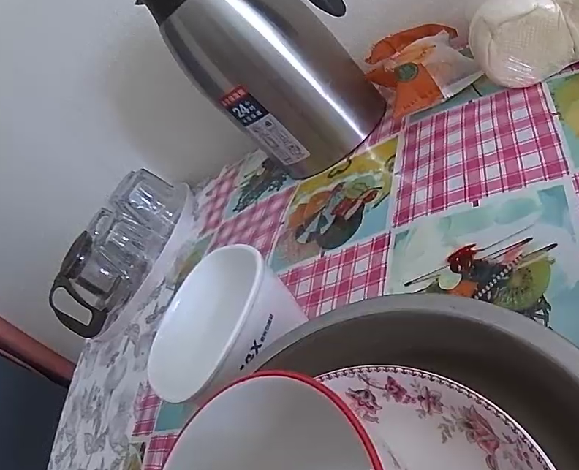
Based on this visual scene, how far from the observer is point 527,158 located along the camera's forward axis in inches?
10.03

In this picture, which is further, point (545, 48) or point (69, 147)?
point (69, 147)

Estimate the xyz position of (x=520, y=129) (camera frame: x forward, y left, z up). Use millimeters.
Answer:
(276, -149, 81)

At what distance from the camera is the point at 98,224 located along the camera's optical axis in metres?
0.67

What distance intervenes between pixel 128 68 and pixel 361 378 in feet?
1.95

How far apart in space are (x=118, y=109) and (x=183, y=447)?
0.62 metres

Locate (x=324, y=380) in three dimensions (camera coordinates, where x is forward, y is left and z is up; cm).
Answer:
(17.0, -1.3, -5.7)

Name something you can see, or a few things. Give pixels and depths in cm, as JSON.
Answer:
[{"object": "cup", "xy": [217, 319], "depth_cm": 34.1}]

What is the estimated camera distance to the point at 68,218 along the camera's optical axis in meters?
0.88

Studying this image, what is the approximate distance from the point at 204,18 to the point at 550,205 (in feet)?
1.03

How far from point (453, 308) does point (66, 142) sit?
0.76m

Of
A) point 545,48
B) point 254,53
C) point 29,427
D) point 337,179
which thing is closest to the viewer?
point 545,48

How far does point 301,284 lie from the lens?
1.102 ft

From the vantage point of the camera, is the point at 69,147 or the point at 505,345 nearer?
the point at 505,345

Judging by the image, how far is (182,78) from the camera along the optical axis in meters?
0.60

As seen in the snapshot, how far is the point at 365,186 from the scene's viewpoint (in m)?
0.36

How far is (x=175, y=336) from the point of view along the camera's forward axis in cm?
32.3

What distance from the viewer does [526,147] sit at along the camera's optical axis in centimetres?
26.2
